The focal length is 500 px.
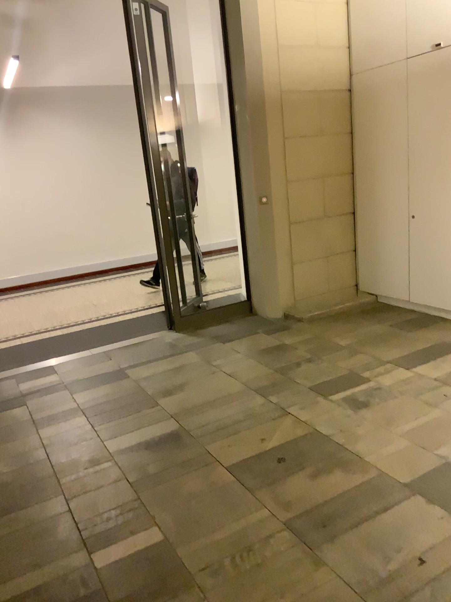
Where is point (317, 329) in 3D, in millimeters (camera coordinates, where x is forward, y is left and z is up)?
(4566, -847, -318)

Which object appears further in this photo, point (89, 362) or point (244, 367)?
point (89, 362)

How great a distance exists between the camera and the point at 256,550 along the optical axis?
201 centimetres

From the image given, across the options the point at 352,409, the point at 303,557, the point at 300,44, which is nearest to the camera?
the point at 303,557

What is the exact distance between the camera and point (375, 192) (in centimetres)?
485

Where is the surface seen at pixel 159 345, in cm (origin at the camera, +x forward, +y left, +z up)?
(457, 59, -47)

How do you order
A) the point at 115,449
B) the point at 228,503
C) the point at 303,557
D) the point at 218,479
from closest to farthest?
the point at 303,557 < the point at 228,503 < the point at 218,479 < the point at 115,449

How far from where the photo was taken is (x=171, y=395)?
3529mm

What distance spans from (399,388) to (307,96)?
2901mm

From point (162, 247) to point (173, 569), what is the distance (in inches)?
125

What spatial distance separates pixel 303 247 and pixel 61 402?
2677 mm

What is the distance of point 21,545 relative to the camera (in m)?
2.17

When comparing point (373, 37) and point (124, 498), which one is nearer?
point (124, 498)

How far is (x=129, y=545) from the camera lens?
2.11 m

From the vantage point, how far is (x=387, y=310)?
4.94 metres

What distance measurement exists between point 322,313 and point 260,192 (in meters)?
1.32

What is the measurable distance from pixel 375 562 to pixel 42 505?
1.56 meters

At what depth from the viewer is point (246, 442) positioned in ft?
9.22

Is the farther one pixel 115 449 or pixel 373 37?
pixel 373 37

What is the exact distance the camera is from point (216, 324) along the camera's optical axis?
4.94 metres

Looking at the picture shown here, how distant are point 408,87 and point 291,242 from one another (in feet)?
5.49

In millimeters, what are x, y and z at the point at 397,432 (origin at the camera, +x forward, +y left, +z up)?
(2736, -945, -757)

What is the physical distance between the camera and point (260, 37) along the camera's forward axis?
442 cm
